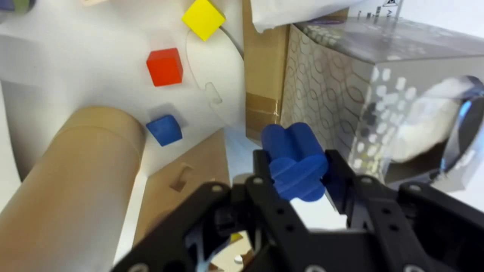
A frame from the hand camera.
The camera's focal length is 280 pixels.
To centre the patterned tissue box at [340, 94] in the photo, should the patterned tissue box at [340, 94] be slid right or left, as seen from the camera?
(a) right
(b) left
b
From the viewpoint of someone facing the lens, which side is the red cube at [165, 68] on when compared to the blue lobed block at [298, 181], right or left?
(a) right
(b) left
a
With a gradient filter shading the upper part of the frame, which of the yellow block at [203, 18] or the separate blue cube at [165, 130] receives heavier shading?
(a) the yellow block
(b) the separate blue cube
a
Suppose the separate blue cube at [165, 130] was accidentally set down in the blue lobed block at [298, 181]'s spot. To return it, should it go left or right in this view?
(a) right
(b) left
b
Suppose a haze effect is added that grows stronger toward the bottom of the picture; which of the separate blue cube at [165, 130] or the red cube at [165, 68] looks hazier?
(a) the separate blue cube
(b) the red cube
a
